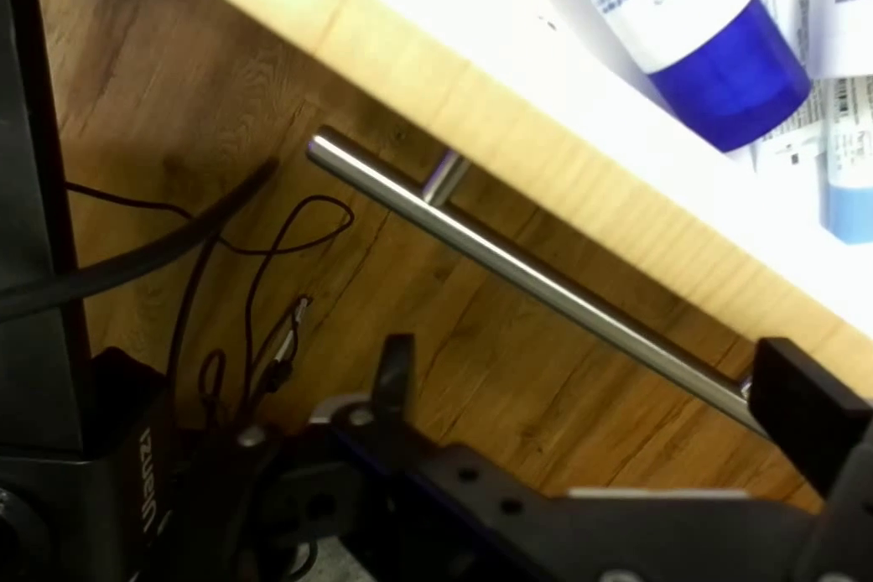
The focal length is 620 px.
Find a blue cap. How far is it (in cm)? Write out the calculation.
Pixel: (735, 88)
Edges: (706, 42), (771, 128)
Apparent size = √((771 - 706)² + (128 - 42)²) = 108 px
True size ≈ 3.2 cm
Depth = focal length · true size / apparent size = 620 · 3.2 / 108 = 18.4 cm
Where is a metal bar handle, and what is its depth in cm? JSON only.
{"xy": [335, 153], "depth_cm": 17.4}
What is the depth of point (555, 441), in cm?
109.6
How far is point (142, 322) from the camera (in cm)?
100.4
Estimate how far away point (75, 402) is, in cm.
24.1
